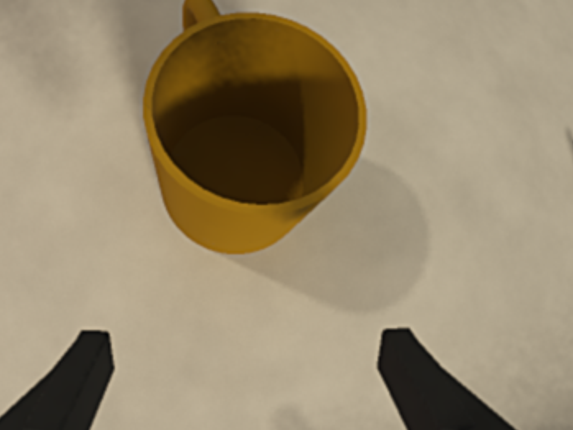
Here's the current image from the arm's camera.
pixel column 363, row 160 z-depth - 25.3 centimeters
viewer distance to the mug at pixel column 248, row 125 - 24.0 centimeters
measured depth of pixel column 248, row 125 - 24.0 centimeters
